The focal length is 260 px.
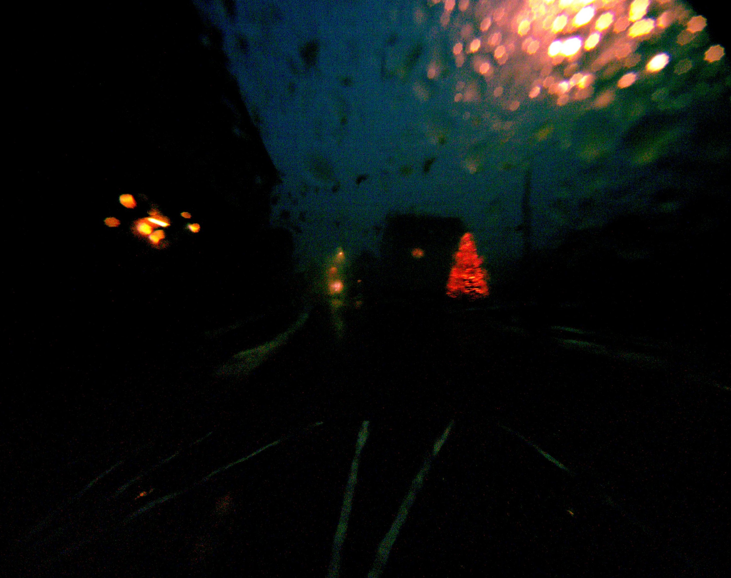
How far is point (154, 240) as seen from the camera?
21.0 ft

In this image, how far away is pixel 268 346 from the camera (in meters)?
7.03

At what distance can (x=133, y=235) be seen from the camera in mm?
5762

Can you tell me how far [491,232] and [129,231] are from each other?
24.1 feet

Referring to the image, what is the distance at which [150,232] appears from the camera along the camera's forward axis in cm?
631

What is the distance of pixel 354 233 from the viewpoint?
13855mm

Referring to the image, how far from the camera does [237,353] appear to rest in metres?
6.21

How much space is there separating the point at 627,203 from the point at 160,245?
15.4 meters

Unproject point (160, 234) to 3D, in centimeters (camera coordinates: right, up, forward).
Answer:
(-534, 147, 662)

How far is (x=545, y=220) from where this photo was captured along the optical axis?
123cm

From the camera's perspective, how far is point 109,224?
5.31 m

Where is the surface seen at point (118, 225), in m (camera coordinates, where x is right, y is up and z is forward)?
(-5.21, 1.39, 5.38)

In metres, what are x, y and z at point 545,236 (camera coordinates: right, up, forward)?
(0.86, 0.27, 1.24)

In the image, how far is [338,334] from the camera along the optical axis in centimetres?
924
